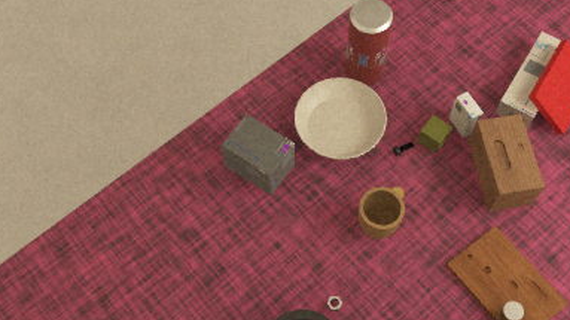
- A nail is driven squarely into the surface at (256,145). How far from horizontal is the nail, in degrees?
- 90°.
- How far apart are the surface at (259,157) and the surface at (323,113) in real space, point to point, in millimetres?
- 139 millimeters.
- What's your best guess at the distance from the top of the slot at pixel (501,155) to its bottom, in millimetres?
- 6 millimeters.
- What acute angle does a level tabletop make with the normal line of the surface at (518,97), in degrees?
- 90°.
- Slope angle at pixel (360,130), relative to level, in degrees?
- 0°.
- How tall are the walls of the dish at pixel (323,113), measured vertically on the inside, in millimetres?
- 22 millimeters.
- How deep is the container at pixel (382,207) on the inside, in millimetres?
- 43 millimeters.
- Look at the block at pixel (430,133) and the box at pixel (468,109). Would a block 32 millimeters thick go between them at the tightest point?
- No.
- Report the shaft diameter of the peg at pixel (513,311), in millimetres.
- 23 millimeters.
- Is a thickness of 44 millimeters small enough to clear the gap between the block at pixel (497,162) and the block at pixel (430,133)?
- No.
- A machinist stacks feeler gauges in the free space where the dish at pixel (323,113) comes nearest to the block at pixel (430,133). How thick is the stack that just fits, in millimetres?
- 45 millimeters.
